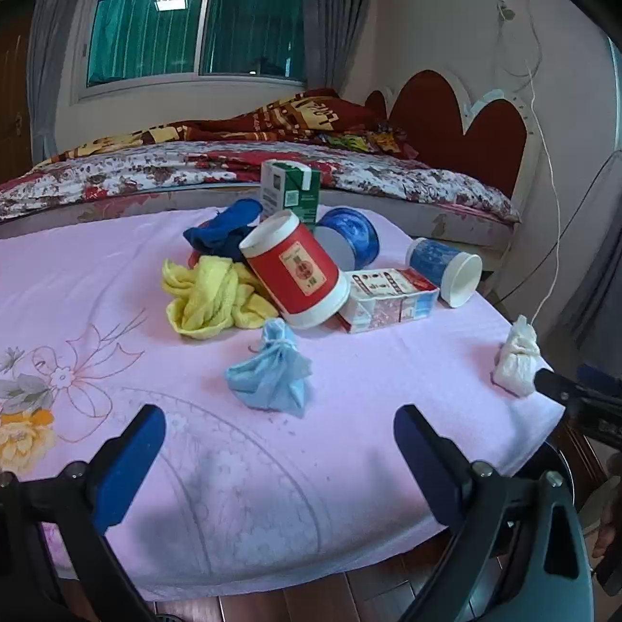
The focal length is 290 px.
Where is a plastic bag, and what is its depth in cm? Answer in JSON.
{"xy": [518, 363], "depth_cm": 20.3}
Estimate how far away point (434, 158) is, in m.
1.121
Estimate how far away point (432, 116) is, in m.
1.039
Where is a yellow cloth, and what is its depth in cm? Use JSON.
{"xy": [217, 294], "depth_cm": 21.9}
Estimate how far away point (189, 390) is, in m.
0.201
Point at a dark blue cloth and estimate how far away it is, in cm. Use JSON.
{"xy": [223, 234], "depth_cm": 23.6}
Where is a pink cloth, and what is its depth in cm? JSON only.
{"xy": [52, 325], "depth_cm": 23.5}
